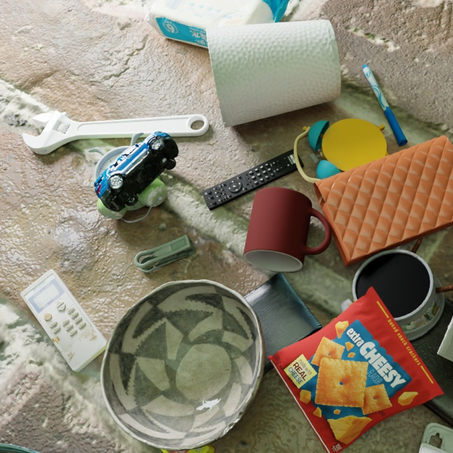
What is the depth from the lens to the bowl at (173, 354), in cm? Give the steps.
Edges: (184, 280), (183, 449)
Actual size parallel to the image plane ≈ 18.4 cm
Apparent size = √((184 − 183)² + (449 − 280)²) = 169 px
Focal length ≈ 580 px
Depth = focal length × actual size / apparent size = 580 × 18.4 / 169 = 63.1 cm
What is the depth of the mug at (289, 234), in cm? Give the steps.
Edges: (246, 233), (332, 233)
Actual size parallel to the image plane ≈ 10.3 cm
Apparent size = 332 − 246 = 86 px
Depth = focal length × actual size / apparent size = 580 × 10.3 / 86 = 69.5 cm
